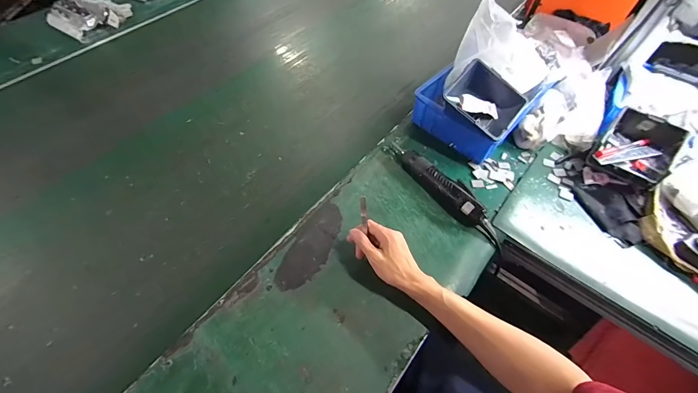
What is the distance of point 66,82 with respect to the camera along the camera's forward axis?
871 millimetres

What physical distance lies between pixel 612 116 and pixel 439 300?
54.4 centimetres

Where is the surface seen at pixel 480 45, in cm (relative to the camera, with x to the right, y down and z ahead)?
(25.9, -29.7, 65.7)

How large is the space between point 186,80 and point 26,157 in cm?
45.5

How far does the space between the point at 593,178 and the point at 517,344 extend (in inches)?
16.56

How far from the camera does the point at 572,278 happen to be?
1.837 feet

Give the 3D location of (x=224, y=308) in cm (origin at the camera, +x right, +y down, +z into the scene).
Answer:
(-19.0, 17.1, 50.9)

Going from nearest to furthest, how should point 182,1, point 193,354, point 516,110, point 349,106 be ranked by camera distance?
point 193,354 → point 516,110 → point 349,106 → point 182,1

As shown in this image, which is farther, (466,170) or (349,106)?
(349,106)

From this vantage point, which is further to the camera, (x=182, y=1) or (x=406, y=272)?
(x=182, y=1)

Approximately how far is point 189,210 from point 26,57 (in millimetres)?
675

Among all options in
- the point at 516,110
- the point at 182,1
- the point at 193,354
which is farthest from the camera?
the point at 182,1

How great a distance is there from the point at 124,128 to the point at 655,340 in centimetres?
126.8

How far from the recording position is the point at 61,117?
879 mm

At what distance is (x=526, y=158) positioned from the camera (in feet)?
2.332

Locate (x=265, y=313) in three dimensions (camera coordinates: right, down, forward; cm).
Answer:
(-12.7, 17.9, 50.9)

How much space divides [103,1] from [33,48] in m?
0.223

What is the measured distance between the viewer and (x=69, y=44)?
883 millimetres

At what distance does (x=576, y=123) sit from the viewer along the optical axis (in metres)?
0.687

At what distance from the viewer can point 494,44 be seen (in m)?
0.632

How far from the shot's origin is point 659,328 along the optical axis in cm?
50.7

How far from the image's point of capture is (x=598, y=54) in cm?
79.9

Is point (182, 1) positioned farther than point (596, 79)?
Yes
